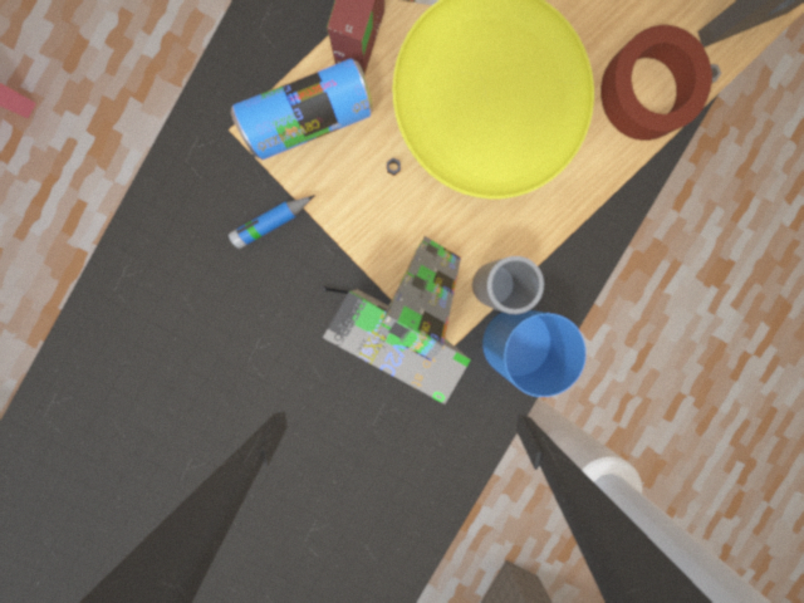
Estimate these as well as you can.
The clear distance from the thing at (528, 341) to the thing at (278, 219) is 0.250 metres.
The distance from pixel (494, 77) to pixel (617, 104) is 0.142 metres.
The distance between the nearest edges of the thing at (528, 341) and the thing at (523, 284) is 0.006 metres.
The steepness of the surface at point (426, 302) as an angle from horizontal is 54 degrees.
